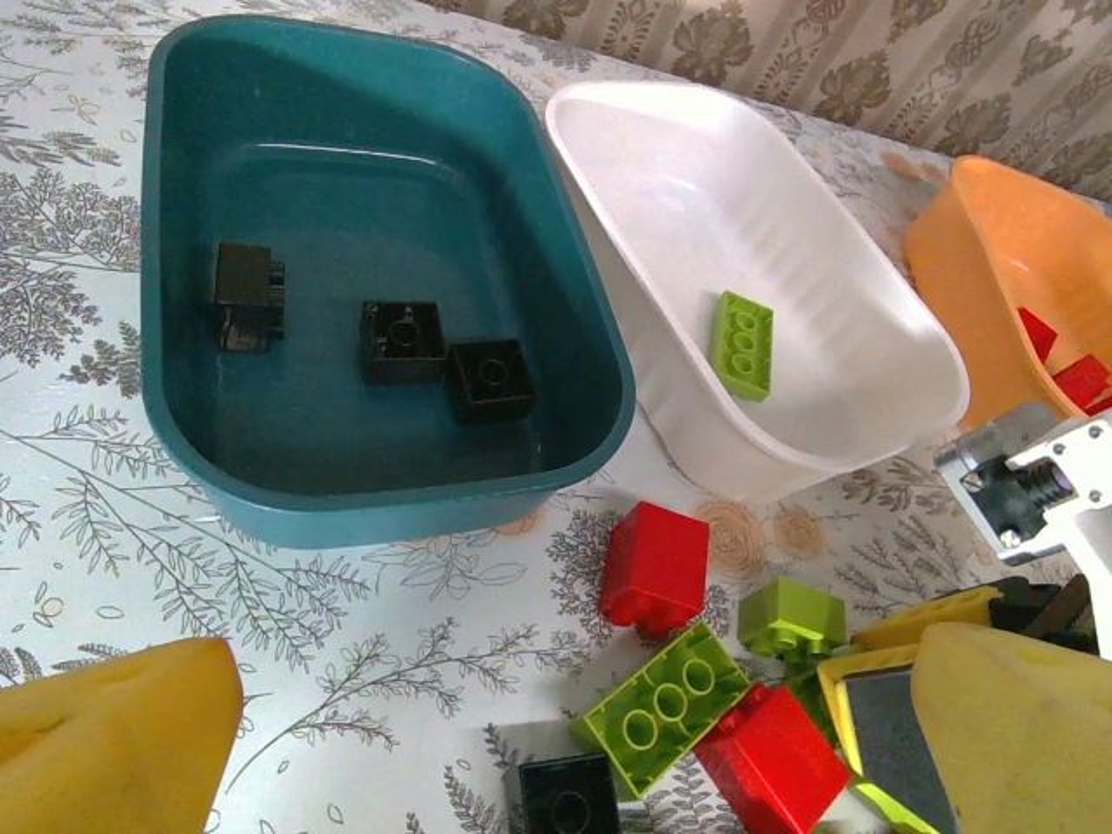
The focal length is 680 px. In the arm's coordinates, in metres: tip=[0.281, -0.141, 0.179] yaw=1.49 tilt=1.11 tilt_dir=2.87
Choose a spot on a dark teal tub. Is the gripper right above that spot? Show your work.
Dark teal tub: at (384, 160)
Spot straight below the gripper: (401, 798)
Error right in the picture ≈ -0.051 m
Error up in the picture ≈ 0.298 m
Picture right, in the arm's axes = (cos(yaw), sin(yaw)) = (cos(1.49), sin(1.49)) = (0.081, 0.997)
Picture up, in the arm's axes = (-sin(yaw), cos(yaw)) = (-0.997, 0.081)
Move = error right × picture right + error up × picture up = -0.051 × (0.081, 0.997) + 0.298 × (-0.997, 0.081) = (-0.301, -0.027) m
Goal = tip + move = (0.281, -0.141) + (-0.301, -0.027) = (-0.020, -0.168) m
Distance to move = √((-0.301)² + (-0.027)²) = 0.302 m
Lined up (within 0.02 m)? 0.302 ≥ 0.02, so no
